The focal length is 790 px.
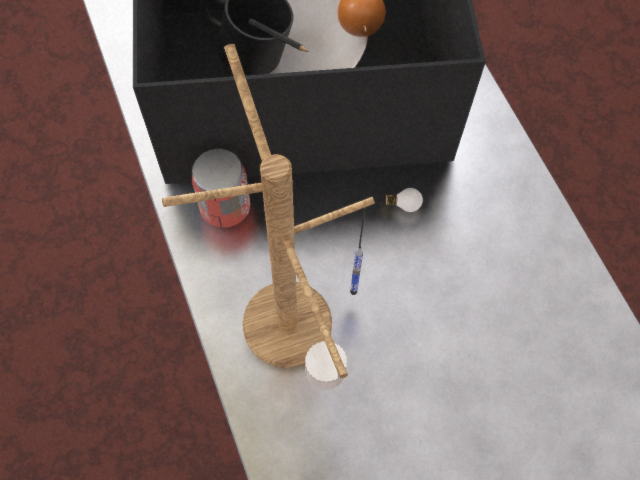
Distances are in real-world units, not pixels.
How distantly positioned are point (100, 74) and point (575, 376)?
155.5 cm

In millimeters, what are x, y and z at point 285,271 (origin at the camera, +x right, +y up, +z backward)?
(-35, -32, -807)

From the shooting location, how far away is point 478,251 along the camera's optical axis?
1.044 meters

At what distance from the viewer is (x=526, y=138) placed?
1.119m

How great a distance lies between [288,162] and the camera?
25.37 inches

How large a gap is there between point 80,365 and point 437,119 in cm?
110.3

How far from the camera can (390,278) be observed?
40.38 inches

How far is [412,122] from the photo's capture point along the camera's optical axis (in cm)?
100.3

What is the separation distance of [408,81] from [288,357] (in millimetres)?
360

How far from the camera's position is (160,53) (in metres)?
1.111

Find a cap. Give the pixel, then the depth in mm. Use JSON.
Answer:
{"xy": [323, 367], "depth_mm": 681}

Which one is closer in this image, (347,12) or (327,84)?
(327,84)

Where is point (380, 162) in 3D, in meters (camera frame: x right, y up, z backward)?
(0.083, 0.106, -1.085)

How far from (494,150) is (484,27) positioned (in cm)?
117.8

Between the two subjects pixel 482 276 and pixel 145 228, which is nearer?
pixel 482 276

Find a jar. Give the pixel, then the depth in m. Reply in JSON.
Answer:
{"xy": [221, 175], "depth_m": 0.973}

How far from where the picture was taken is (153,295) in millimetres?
1829

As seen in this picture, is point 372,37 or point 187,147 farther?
point 372,37

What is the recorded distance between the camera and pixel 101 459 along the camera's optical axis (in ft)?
5.479
